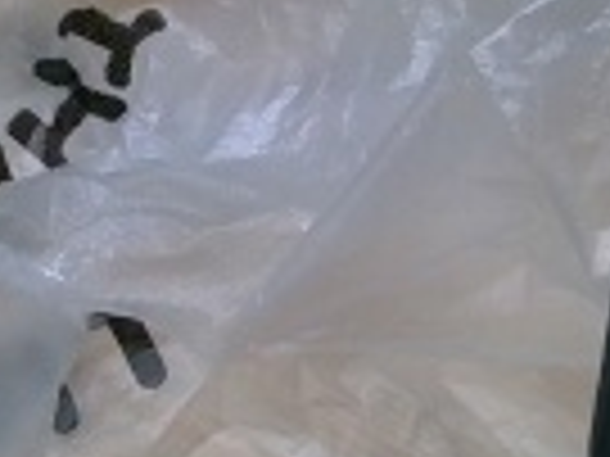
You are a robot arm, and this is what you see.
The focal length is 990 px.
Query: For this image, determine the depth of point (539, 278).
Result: 0.201 m.
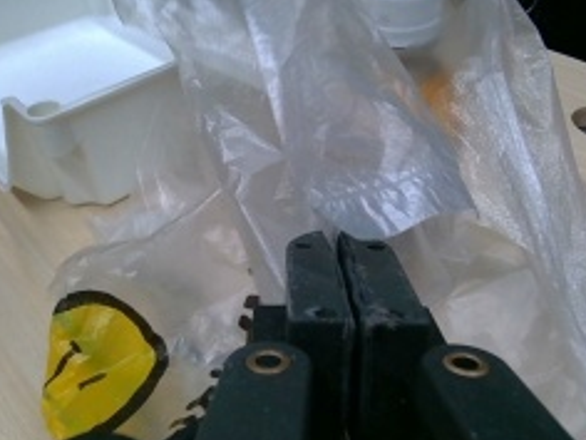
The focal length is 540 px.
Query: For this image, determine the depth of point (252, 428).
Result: 0.058 m.
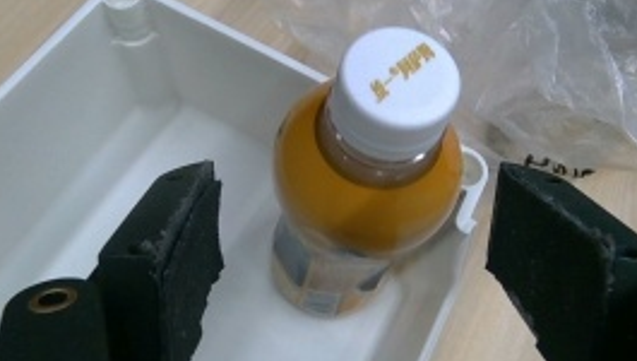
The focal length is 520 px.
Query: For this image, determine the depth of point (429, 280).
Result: 0.253 m.
